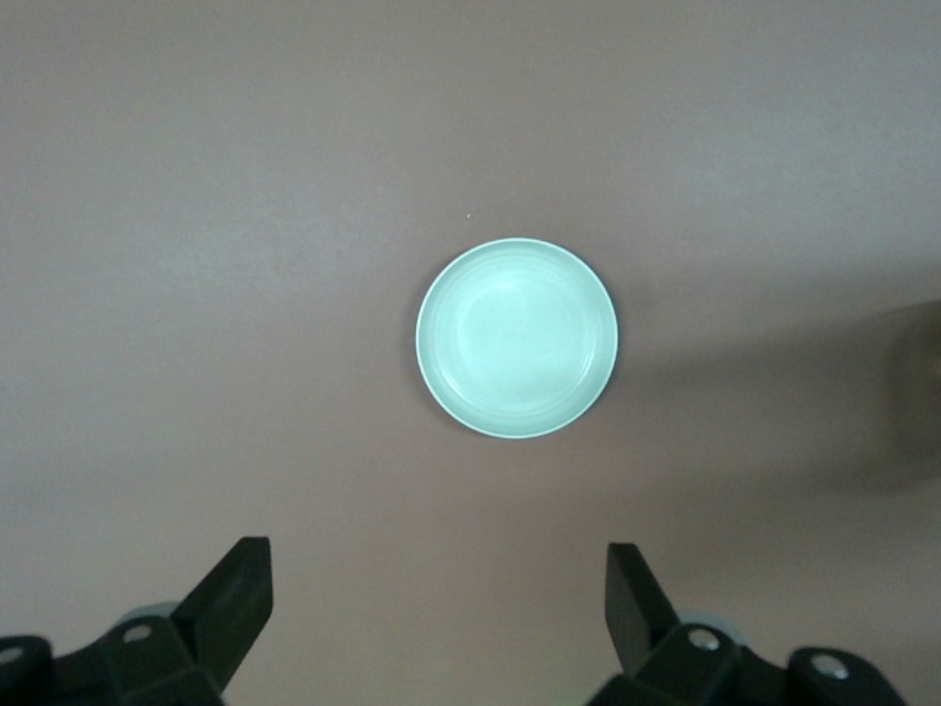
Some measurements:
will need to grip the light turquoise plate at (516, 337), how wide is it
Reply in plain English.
The real-world width of the light turquoise plate at (516, 337) is close to 18.3 cm.
